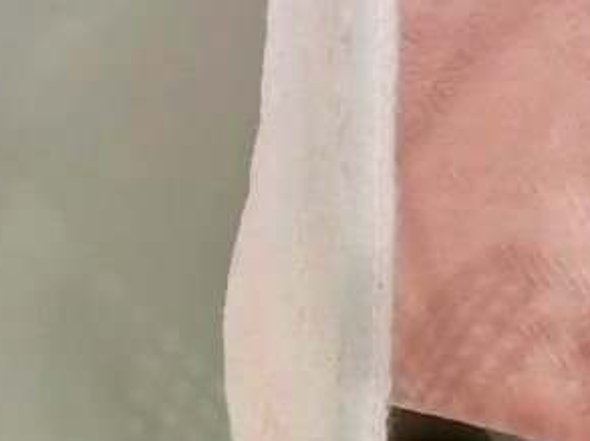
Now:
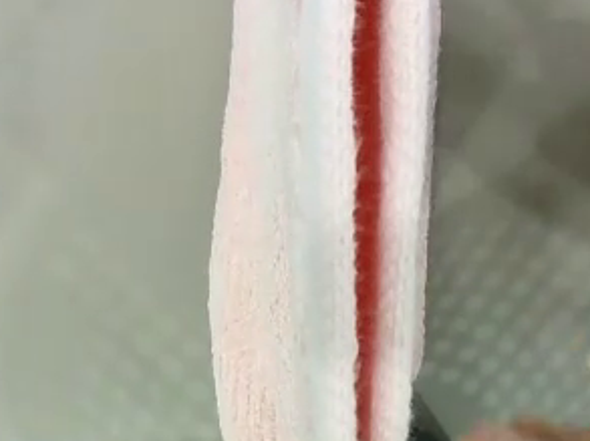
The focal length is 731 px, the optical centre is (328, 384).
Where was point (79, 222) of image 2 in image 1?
[128, 238]
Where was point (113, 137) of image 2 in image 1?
[164, 151]
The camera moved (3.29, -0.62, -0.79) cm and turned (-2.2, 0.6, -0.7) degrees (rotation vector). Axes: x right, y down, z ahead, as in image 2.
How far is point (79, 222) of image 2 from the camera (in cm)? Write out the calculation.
Same point in image 1: (128, 238)
Lens distortion: too large to triangulate
Depth by eye ≈ 46.6 cm
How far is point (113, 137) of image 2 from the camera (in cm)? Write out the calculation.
Same point in image 1: (164, 151)
Lens distortion: too large to triangulate
Depth by eye ≈ 45.1 cm
